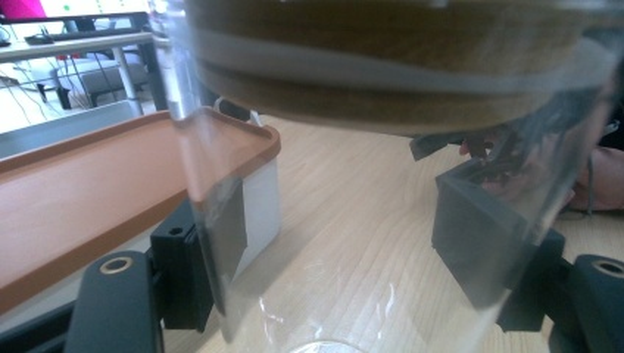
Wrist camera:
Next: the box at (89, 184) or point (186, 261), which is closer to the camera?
point (186, 261)

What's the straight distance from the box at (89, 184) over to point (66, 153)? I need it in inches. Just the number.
3.2

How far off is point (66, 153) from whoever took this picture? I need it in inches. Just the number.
11.3

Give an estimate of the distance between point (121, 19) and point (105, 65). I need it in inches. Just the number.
34.5

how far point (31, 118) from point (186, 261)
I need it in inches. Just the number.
80.8

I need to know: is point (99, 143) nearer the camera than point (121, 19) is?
Yep.

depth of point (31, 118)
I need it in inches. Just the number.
62.0

